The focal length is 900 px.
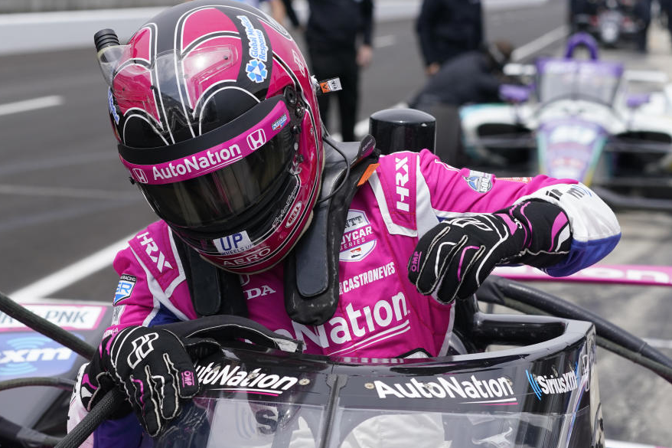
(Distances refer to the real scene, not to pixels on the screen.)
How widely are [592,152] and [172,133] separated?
5140 millimetres

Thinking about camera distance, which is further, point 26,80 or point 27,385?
point 26,80

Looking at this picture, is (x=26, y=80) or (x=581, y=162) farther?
(x=26, y=80)

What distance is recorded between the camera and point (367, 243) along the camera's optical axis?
6.94 feet

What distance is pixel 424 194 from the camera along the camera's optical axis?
7.00 ft

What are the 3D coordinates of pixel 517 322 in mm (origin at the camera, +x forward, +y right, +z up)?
(2425, 490, -264)

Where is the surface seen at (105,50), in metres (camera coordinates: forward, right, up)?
(2.04, -0.52, 0.39)

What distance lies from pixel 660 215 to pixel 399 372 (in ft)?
18.8

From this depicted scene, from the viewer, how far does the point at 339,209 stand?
6.82ft

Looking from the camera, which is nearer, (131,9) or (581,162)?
(581,162)

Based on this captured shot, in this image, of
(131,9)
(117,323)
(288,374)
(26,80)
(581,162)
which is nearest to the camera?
(288,374)

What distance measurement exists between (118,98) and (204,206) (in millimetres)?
293

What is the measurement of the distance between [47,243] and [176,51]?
4.52m

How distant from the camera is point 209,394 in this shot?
5.47 ft

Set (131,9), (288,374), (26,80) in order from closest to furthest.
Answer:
(288,374), (26,80), (131,9)

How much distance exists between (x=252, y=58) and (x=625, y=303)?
12.2ft

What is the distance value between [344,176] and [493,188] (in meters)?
0.37

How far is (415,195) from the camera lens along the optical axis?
2129mm

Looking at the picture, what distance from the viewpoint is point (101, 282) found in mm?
5356

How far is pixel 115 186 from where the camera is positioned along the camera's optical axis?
7.62 m

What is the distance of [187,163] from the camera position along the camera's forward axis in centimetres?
181

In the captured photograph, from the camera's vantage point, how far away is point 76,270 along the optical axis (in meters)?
5.56

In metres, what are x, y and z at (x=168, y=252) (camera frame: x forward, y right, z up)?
(2.15, -0.40, -0.07)
